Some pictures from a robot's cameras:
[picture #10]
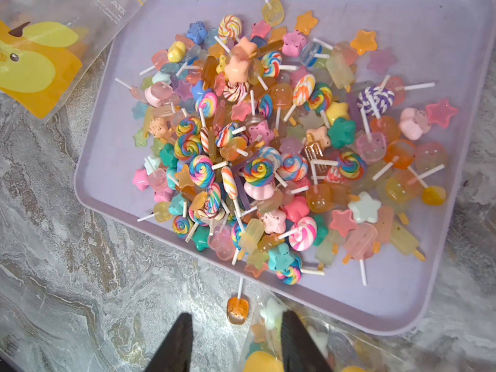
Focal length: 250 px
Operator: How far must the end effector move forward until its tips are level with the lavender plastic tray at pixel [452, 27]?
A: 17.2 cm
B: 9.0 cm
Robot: A
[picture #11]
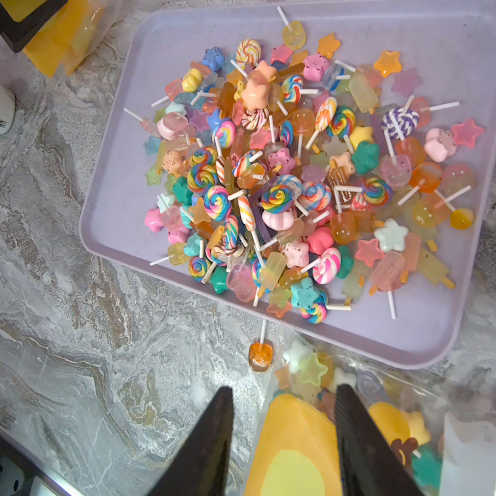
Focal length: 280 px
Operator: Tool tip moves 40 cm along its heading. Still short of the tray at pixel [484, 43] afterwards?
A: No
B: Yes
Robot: A
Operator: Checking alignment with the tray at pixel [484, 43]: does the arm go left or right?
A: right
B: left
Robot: A
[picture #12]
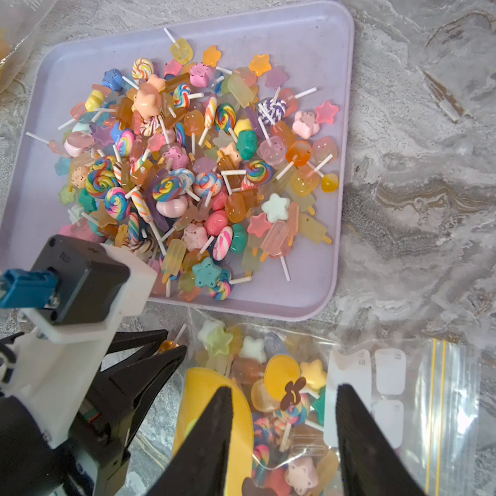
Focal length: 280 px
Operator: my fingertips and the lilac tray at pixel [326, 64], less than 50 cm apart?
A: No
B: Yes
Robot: B
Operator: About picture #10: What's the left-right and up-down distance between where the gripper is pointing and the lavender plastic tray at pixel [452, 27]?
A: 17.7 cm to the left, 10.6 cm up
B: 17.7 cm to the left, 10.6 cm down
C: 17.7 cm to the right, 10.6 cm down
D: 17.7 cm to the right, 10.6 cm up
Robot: D
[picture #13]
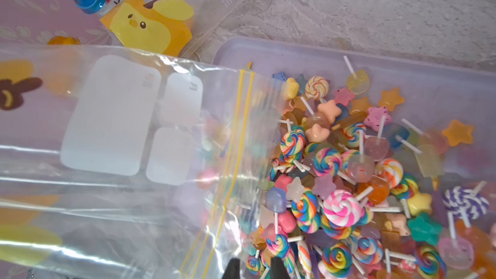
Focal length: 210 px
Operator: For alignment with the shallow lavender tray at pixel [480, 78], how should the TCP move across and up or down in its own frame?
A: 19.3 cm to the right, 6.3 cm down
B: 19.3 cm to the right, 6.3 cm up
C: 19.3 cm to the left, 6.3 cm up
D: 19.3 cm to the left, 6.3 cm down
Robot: B
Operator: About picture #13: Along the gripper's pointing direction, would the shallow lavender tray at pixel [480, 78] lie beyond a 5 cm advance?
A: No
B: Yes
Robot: B
